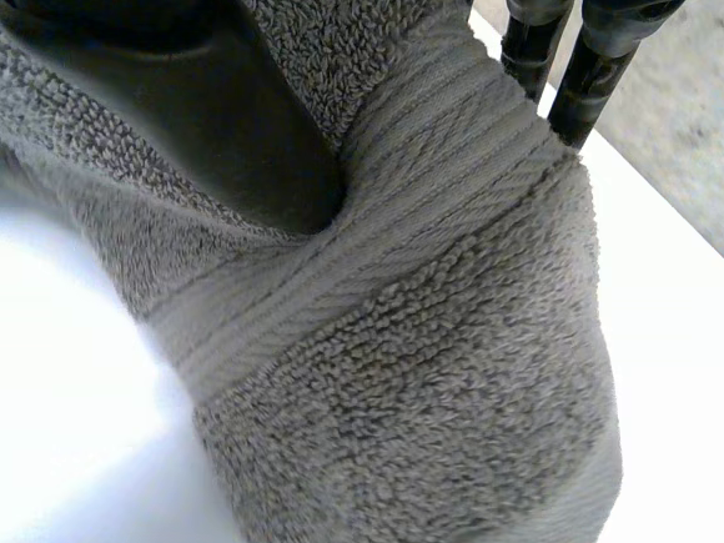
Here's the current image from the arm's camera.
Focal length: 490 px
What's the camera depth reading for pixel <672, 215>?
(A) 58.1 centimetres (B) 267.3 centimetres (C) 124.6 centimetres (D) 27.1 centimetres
A
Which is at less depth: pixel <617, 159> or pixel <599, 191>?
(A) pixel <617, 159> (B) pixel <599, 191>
B
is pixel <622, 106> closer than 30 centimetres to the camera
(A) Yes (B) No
B
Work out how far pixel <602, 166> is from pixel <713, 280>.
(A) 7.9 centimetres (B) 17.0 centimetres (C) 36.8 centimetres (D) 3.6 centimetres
B
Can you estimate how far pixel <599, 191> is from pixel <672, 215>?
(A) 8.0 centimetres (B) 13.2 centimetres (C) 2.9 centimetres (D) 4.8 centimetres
B
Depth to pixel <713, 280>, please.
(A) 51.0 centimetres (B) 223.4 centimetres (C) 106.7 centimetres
A
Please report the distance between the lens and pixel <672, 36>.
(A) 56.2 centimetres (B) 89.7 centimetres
A
